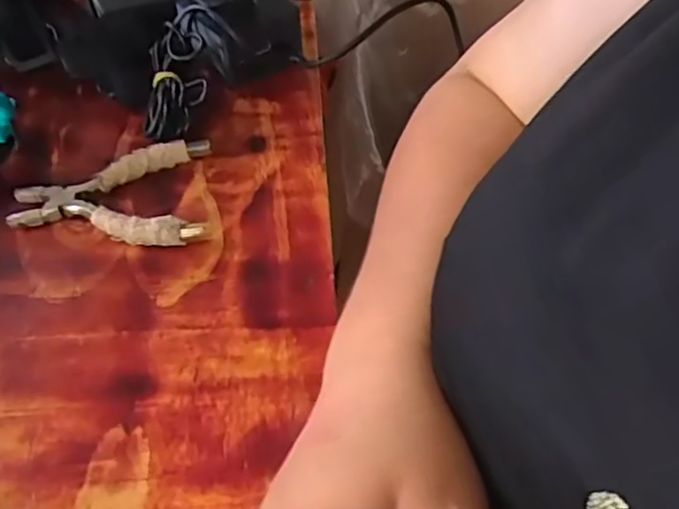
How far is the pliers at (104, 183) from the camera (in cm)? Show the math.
Opposite edges: (6, 224), (206, 224)
Physical span across the view ~ 13.1 cm
Span in the image = 206 - 6 = 200 px
Focal length ~ 650 px
Depth = focal length * physical span / span in the image = 650 * 13.1 / 200 = 42.6 cm
